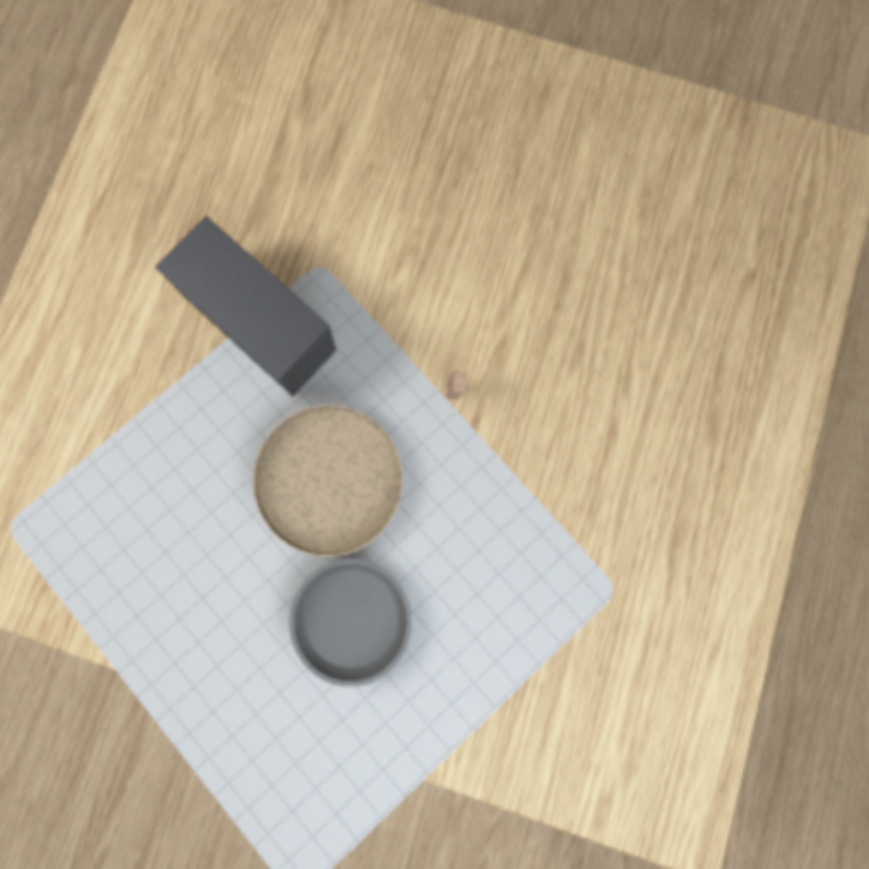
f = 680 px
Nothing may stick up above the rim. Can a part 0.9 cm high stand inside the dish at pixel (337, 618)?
yes
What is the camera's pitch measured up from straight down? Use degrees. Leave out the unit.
7
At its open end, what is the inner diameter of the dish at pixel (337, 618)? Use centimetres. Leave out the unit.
10.3
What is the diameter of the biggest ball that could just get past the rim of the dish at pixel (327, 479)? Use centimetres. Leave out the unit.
13.8
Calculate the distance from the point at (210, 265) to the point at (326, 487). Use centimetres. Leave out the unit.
23.4
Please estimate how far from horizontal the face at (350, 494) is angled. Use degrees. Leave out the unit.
0
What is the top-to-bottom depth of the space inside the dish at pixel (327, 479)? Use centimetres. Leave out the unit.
1.8
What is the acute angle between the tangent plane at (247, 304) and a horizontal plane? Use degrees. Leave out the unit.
0
